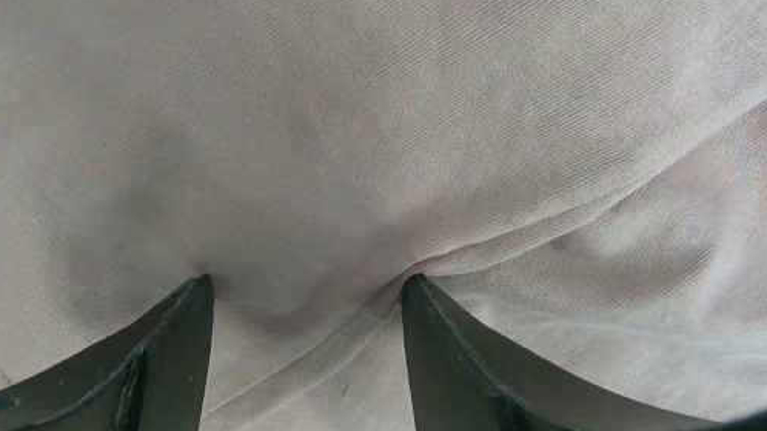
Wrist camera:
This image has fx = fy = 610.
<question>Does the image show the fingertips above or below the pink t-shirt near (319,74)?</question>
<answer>Below.</answer>
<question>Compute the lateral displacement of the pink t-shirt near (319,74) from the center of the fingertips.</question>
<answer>Right 0.3 centimetres.</answer>
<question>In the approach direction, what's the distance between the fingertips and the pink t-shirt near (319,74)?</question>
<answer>2.0 centimetres.</answer>
